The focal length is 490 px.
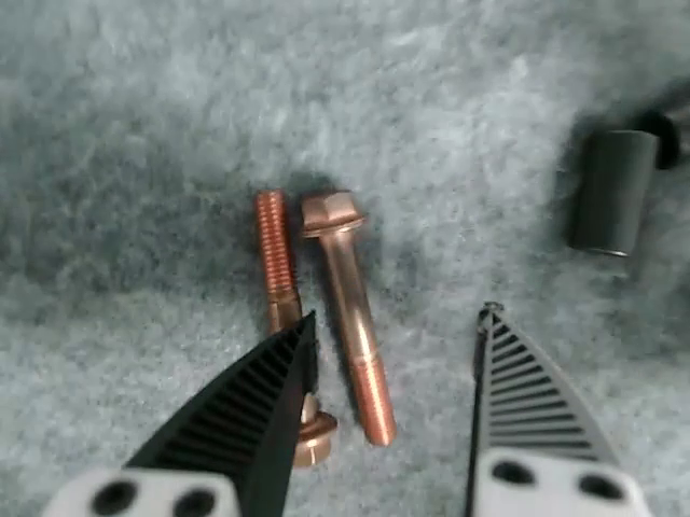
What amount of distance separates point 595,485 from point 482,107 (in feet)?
0.344

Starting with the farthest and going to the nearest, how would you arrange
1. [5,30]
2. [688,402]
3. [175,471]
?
[688,402], [5,30], [175,471]

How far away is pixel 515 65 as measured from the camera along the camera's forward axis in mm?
143

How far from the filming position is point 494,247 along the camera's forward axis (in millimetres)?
146

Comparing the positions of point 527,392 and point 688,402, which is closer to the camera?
point 527,392

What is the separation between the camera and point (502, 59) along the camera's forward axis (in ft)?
0.467

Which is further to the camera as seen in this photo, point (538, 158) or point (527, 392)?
point (538, 158)

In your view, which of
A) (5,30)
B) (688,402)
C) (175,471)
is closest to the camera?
(175,471)

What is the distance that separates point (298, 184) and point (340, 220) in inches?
0.67

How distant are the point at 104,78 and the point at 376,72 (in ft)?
0.247

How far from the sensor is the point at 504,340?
11.0 cm

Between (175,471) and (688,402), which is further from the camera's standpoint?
(688,402)

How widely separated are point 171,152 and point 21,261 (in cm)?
5.1

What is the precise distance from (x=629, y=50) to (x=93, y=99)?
0.156 meters

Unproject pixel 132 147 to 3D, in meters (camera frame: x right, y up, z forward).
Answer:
(-0.059, 0.031, 0.136)

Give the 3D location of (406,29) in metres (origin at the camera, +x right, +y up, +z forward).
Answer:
(0.017, 0.065, 0.140)

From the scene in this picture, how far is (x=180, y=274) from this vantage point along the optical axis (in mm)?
139

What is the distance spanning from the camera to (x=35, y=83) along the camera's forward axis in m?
0.132

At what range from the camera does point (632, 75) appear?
0.147m

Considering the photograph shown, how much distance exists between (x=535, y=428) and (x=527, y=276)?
2.82 inches

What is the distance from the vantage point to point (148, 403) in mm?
142

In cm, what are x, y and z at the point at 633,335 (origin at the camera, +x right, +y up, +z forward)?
(9.0, -2.5, 15.4)

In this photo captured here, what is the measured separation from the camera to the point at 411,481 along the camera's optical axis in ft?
0.498
